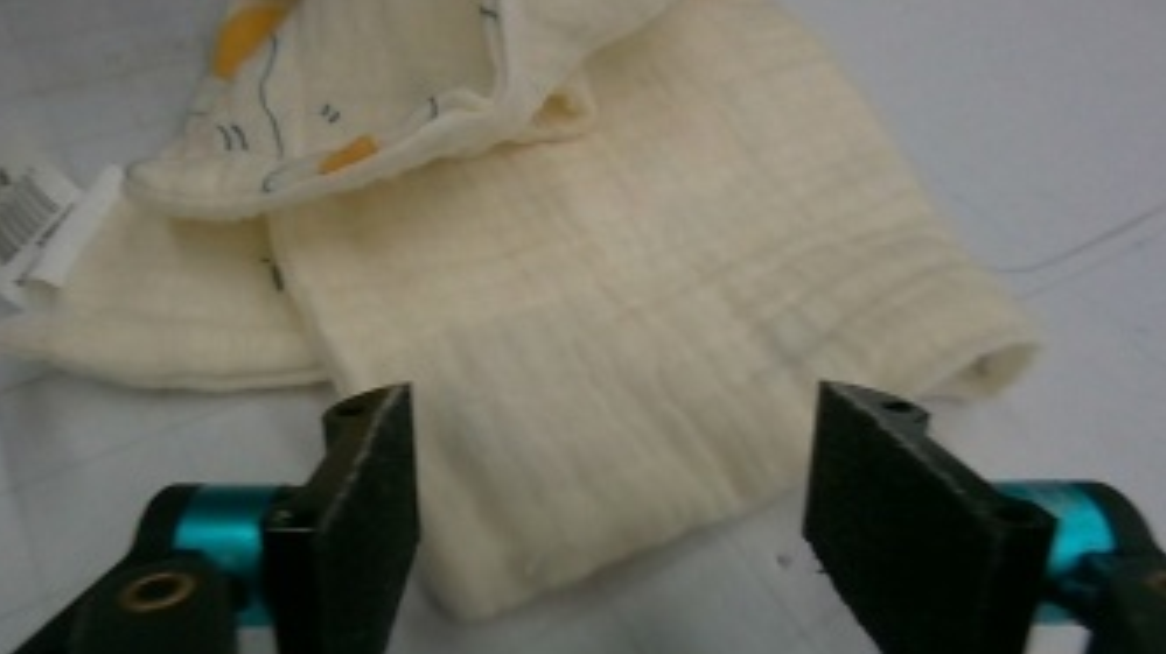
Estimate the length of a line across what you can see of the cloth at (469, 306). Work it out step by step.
Physical size ≈ 17.8 cm
Opposite edges: (15, 306), (1013, 306)
Size in the image = 1013 − 15 = 998 px
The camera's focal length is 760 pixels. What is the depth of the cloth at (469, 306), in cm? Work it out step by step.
Depth = focal length × physical size ÷ size in the image = 760 × 17.8 ÷ 998 = 13.6 cm
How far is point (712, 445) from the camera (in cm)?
11.7
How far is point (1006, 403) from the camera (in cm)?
15.0
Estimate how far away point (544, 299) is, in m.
0.133
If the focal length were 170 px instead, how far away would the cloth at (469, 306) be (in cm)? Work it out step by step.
Depth = focal length × physical size ÷ size in the image = 170 × 17.8 ÷ 998 = 3.0 cm
